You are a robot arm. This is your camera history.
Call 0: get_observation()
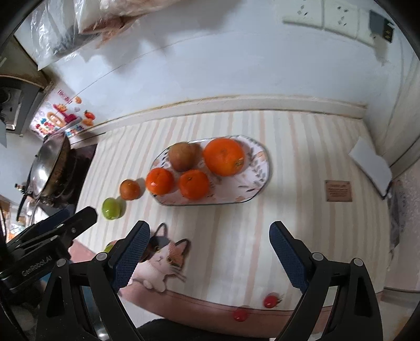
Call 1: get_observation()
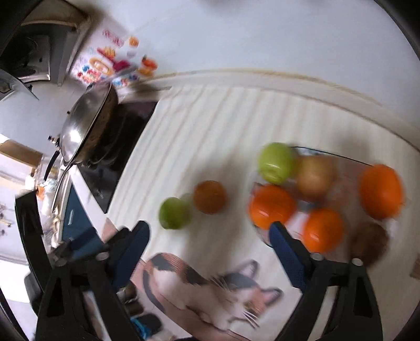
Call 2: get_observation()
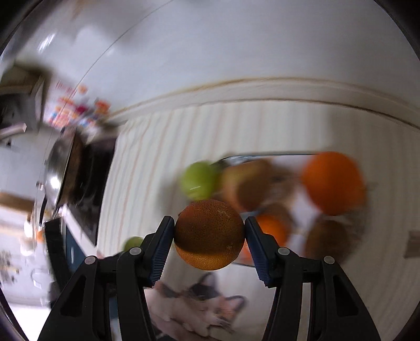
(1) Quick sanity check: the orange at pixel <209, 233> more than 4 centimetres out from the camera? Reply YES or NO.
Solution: YES
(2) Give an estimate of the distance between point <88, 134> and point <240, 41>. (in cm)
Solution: My estimate is 87.6 centimetres.
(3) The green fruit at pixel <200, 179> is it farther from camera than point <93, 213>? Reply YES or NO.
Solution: NO
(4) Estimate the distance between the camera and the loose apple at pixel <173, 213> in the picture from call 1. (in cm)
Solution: The camera is 27.1 centimetres from the loose apple at pixel <173, 213> in the picture from call 1.
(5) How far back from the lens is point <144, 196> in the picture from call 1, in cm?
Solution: 37.7 centimetres from the camera.
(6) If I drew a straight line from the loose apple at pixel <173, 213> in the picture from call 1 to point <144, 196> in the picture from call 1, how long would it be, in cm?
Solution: Roughly 14.5 centimetres in a straight line.
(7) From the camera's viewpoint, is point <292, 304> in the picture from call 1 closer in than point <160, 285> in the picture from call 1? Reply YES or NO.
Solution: YES
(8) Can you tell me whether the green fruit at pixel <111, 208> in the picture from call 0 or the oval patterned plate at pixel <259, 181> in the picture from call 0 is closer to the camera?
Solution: The oval patterned plate.
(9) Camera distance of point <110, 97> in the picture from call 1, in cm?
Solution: About 36.4 centimetres from the camera.
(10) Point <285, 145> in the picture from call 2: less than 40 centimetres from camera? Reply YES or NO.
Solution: YES
